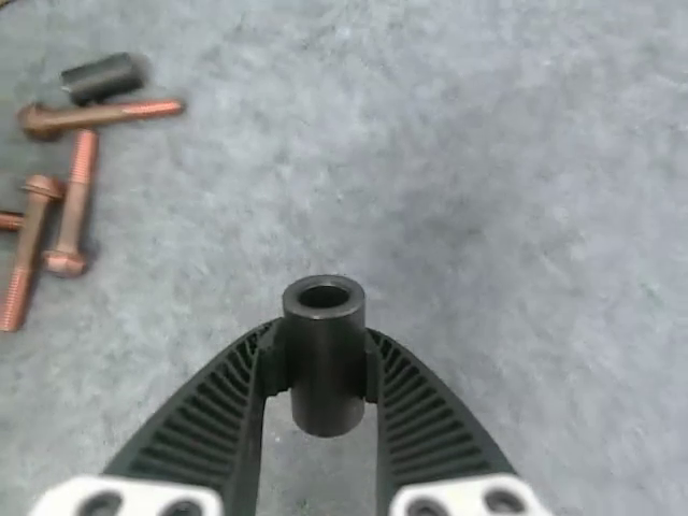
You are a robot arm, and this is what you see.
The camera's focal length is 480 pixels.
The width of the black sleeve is 2.0 cm.
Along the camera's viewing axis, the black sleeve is 11.8 cm out.
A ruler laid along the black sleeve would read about 4.3 cm.
